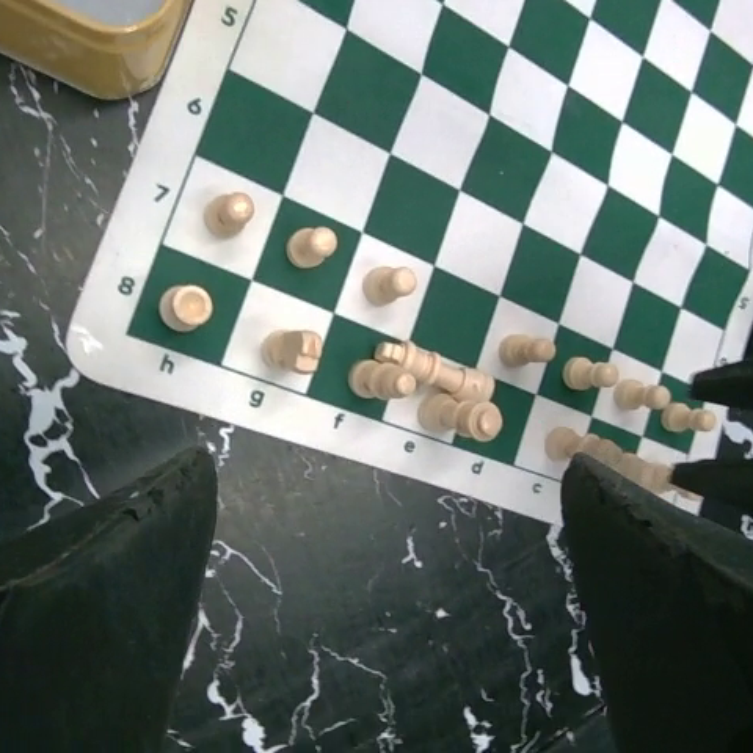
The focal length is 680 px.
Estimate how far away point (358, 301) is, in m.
0.292
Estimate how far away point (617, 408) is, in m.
0.354
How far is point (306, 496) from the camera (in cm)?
28.9
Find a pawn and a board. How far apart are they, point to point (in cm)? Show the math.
Pawn: pixel (587, 375), depth ≈ 33.1 cm
Board: pixel (535, 149), depth ≈ 32.1 cm
Gap across the image ≈ 11.0 cm
Depth gap = 33.1 - 32.1 = 1.0 cm
Straight-line distance = √(gap across the image² + depth gap²) = √(11.0² + 1.0²) = 11.0 cm
